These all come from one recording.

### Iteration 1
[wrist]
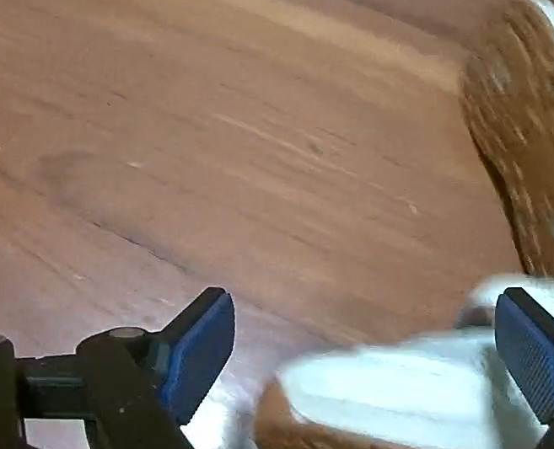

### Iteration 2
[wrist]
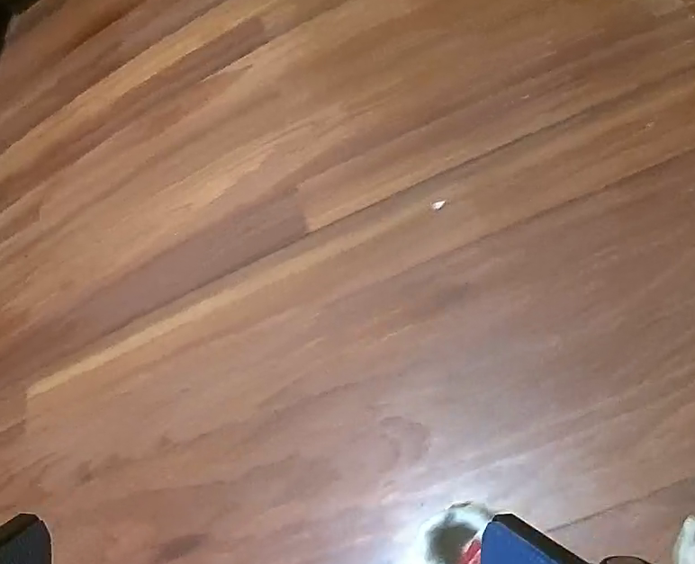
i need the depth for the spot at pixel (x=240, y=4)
101.3cm
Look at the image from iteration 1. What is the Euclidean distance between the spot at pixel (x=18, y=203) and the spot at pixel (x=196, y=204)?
7.8cm
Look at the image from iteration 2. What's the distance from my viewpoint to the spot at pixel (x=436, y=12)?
81.3cm
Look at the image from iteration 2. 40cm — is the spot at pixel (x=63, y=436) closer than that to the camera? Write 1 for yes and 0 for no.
0
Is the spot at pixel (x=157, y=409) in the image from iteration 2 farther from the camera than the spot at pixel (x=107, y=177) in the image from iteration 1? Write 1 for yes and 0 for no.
1
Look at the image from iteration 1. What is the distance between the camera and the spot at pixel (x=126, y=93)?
29.0cm
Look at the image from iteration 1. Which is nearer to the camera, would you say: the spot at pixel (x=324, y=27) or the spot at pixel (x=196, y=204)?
the spot at pixel (x=196, y=204)
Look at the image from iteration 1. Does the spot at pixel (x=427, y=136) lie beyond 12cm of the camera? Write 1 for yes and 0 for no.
1
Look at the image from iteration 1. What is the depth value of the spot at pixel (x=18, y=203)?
25.7cm
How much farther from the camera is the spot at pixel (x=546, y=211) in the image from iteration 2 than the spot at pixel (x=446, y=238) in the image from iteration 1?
35.5cm
